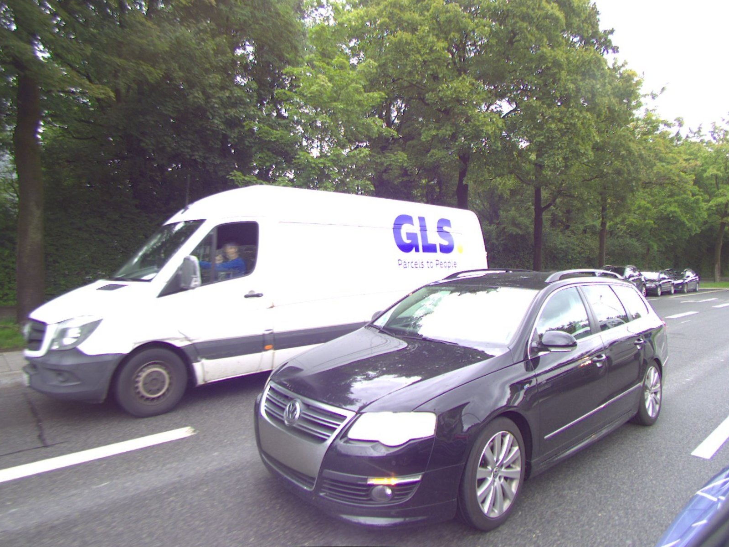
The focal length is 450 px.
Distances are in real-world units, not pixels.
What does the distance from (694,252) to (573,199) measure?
137 feet

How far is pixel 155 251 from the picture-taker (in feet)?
20.2

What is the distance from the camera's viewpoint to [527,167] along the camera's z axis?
23099mm

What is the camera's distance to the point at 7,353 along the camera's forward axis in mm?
7246

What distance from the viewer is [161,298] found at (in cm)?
469

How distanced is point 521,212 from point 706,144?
17330 millimetres

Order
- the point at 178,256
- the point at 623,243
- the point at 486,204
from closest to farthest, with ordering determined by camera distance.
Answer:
the point at 178,256 < the point at 486,204 < the point at 623,243

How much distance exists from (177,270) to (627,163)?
20.2 m

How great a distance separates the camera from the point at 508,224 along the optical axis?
30241 millimetres

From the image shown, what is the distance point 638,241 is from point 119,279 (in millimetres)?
42401

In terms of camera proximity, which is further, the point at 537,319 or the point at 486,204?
the point at 486,204

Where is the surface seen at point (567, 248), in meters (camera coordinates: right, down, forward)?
(15.90, -1.88, 36.07)

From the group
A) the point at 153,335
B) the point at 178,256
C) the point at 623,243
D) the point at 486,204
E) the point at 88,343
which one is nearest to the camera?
the point at 88,343

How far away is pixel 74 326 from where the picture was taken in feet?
14.5

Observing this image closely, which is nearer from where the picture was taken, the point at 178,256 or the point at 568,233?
the point at 178,256

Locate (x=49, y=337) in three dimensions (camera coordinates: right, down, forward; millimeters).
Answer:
(-3346, 651, 4690)

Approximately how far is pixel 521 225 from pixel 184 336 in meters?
28.5

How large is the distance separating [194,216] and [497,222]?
3303 cm

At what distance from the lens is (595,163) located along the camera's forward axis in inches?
855

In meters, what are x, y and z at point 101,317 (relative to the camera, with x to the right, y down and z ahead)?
(-2.59, 0.41, 4.37)

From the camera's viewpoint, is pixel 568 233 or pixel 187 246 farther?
pixel 568 233

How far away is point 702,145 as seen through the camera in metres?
35.6

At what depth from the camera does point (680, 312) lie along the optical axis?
1497cm
